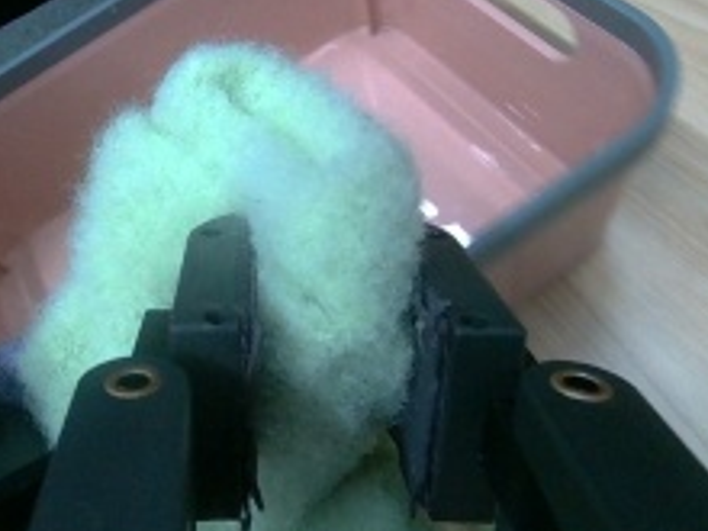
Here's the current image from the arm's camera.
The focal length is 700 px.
Work out how far the spot at (667, 510) is from the camera's viewpoint. Reply in plain English.
5.8 cm, roughly.
The spot at (98, 400): more than 9 cm from the lens or not? (Y/N)
N.
What's the depth to the spot at (40, 242)? Reply in plain English.
Estimated at 33.7 cm.
Tell me: the spot at (123, 59) or the spot at (242, 300), which is nearer the camera? Reply in plain English.
Pretty sure it's the spot at (242, 300).
